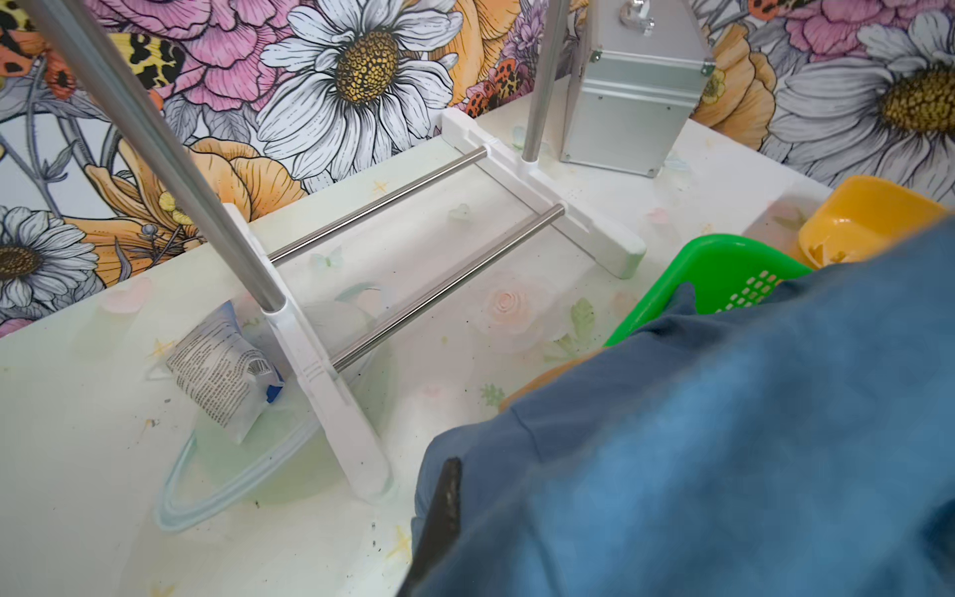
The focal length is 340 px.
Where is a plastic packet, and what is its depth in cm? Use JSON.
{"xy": [224, 371], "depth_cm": 31.8}
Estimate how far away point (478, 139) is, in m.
0.540
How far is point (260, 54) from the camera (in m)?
0.387
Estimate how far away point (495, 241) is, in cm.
47.4
